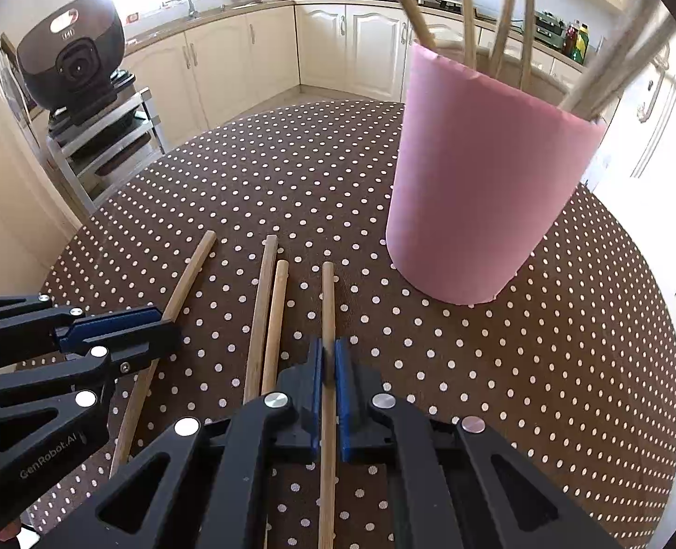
How much distance separates the camera from point x=198, y=195 in inches? Answer: 7.1 in
Where in the image can you see a brown counter? Answer: x=514, y=389
